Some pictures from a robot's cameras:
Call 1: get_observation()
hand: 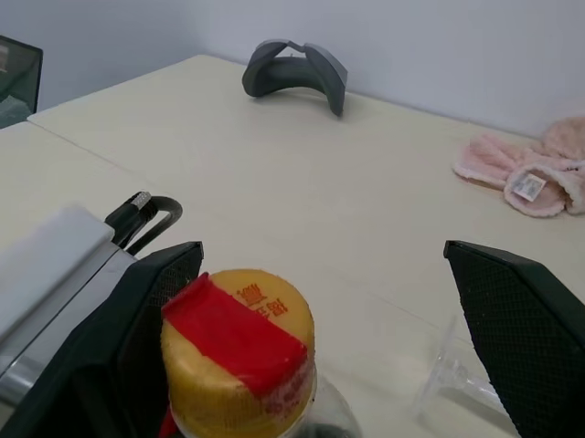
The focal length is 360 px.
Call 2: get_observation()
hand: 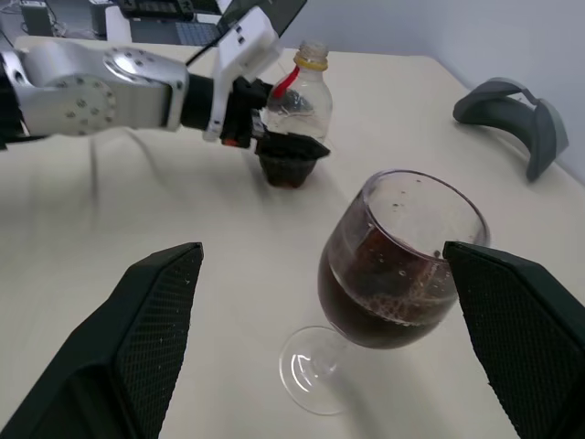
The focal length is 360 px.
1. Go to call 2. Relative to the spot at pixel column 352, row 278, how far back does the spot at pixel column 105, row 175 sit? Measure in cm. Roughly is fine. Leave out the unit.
20
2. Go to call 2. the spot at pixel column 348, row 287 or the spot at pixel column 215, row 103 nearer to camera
spot at pixel column 348, row 287
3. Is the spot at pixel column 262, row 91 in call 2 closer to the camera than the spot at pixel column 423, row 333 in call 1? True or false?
False.
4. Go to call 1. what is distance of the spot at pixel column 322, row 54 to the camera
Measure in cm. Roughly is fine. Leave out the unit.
52
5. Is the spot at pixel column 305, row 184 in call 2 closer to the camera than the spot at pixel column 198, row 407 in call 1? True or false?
False.
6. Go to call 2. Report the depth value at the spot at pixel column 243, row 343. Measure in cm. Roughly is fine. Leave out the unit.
27
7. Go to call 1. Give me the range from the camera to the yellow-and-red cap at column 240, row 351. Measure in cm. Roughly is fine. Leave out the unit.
6
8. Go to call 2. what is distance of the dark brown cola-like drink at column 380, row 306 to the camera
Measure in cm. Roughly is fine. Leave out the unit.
16
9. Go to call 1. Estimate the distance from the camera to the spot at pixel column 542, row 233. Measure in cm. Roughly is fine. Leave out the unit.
37
